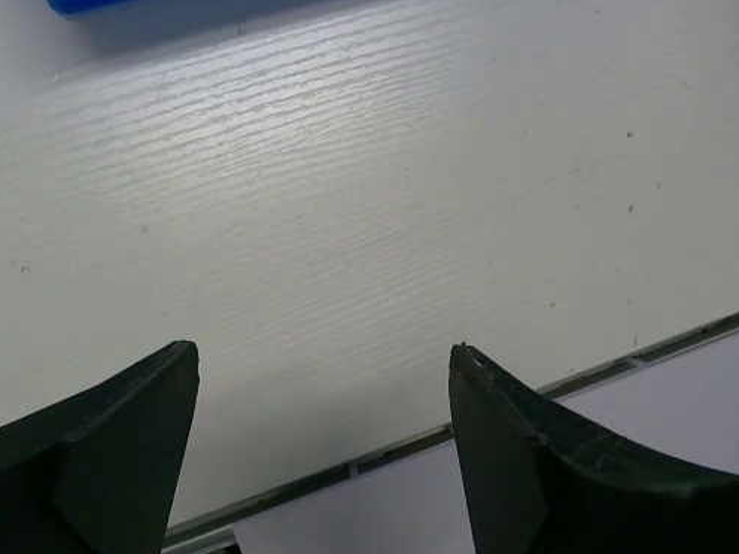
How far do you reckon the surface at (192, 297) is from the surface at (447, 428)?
13.5 centimeters

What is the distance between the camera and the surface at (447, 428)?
28.1 centimeters

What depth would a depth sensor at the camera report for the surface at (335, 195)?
26.7 centimeters

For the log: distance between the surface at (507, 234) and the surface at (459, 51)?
8.7 centimeters

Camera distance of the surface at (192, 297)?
26.0 centimeters

